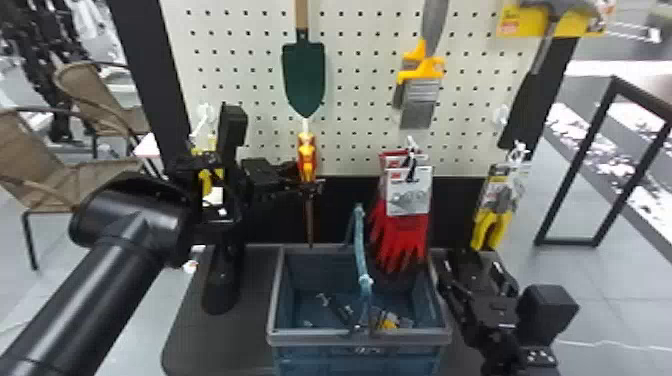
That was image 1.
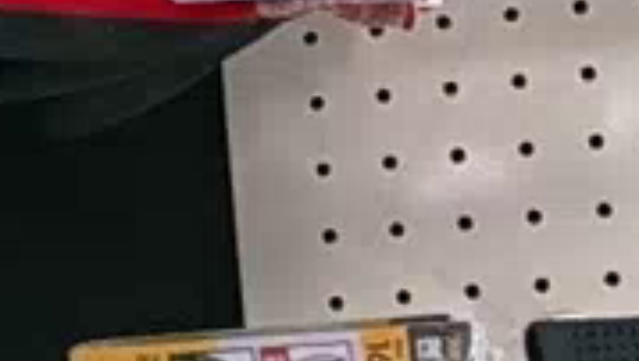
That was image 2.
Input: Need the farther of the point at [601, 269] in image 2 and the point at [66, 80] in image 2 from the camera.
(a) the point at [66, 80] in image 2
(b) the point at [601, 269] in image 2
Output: (b)
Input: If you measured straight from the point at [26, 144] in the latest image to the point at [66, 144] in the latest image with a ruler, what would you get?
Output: 2.1 centimetres.
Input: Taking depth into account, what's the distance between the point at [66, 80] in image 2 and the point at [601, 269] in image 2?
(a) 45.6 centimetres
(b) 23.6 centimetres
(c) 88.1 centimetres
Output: (b)
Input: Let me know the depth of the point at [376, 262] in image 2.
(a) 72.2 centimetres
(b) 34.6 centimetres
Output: (b)
